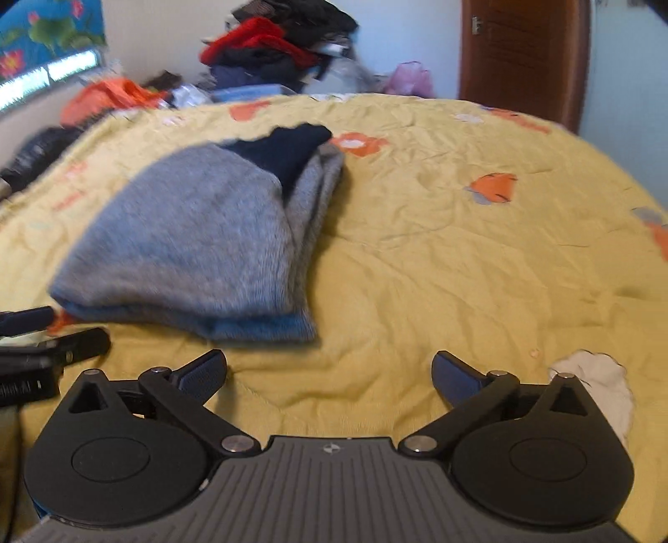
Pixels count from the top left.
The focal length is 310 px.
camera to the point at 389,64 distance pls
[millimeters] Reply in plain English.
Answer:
The point at 389,64 has a depth from the camera of 1821mm.
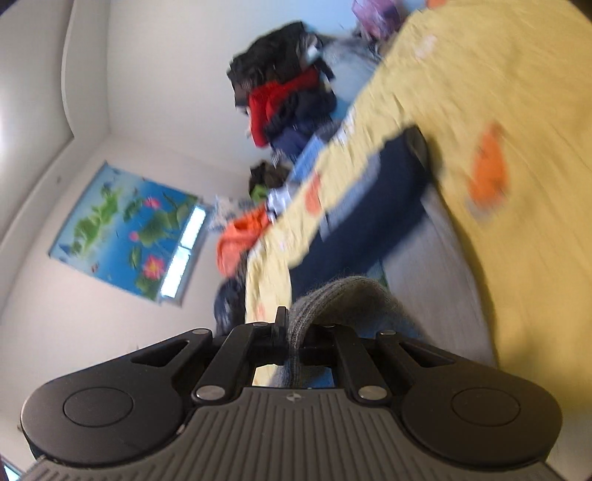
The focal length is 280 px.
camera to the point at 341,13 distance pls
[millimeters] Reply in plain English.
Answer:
The point at 341,13 has a depth from the camera of 1490mm.
